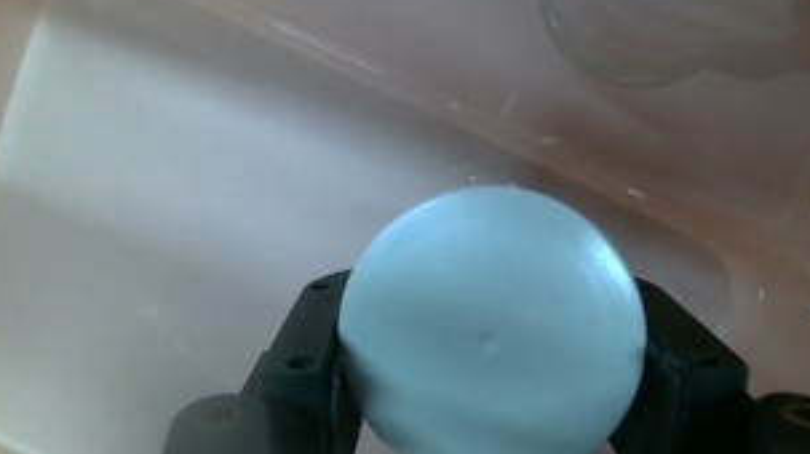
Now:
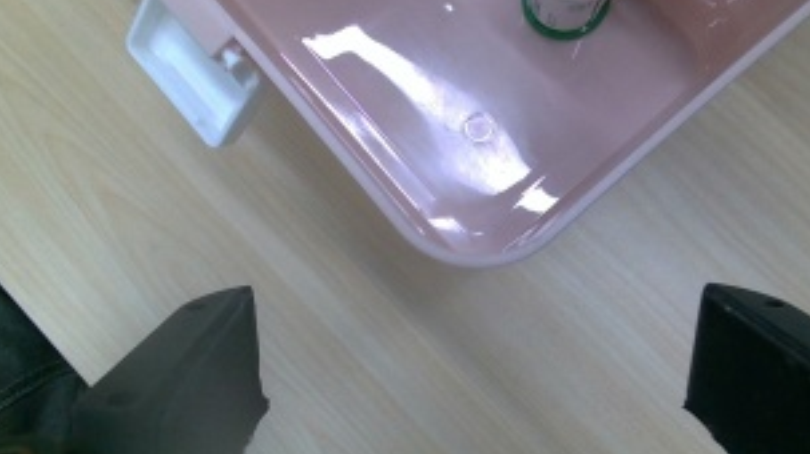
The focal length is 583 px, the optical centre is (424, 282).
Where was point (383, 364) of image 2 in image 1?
out of view
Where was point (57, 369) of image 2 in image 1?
out of view
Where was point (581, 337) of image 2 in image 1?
out of view
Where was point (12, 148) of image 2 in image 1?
out of view
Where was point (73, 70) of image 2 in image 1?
out of view
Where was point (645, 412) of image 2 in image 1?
out of view
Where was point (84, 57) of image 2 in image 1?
out of view
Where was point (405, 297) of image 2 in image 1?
out of view
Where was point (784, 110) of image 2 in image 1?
out of view
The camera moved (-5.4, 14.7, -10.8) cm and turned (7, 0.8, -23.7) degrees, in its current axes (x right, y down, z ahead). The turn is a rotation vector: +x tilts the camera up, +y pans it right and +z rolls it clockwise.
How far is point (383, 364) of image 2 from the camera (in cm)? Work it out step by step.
Same point in image 1: out of view, so can't triangulate
Estimated depth ≈ 27.5 cm
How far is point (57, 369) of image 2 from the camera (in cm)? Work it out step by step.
Same point in image 1: out of view, so can't triangulate
Estimated depth ≈ 38.3 cm
